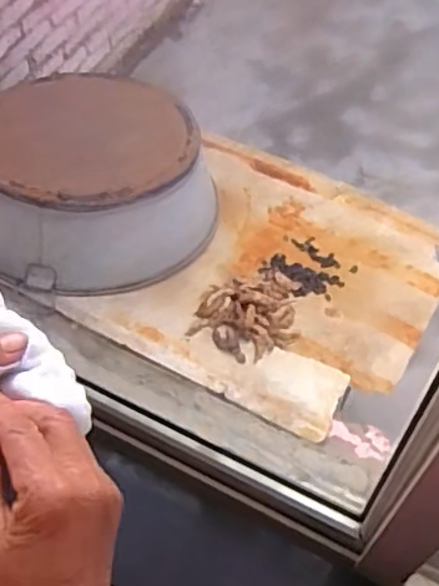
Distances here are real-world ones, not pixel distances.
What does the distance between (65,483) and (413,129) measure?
2166 mm

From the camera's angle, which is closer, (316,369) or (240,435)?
(240,435)

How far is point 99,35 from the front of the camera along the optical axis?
212.8 cm

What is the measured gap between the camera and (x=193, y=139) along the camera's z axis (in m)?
1.202

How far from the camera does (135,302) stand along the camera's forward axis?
1.149 m

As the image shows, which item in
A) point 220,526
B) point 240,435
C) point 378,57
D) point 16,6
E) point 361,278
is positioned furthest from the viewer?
point 378,57

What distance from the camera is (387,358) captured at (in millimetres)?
1125

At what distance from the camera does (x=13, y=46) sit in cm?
179.6

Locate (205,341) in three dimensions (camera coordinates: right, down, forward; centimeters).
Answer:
(-2.3, 7.4, 110.6)

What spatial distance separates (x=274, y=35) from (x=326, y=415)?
197.1 cm

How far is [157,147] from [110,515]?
89.3cm

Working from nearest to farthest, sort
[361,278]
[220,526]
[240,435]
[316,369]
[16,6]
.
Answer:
1. [240,435]
2. [220,526]
3. [316,369]
4. [361,278]
5. [16,6]

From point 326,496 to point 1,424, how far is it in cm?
56.3

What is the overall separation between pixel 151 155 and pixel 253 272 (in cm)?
26.6

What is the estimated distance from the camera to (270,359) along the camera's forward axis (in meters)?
1.098

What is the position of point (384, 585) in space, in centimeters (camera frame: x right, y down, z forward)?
(19.6, 34.7, 85.1)

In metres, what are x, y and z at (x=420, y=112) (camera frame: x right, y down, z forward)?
(0.655, -0.589, 2.300)

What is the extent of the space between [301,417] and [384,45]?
74.08 inches

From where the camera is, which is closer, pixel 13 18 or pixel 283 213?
pixel 283 213

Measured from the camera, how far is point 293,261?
125.6 cm

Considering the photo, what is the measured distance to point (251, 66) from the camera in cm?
260.7

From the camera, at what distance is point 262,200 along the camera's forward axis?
4.418 feet
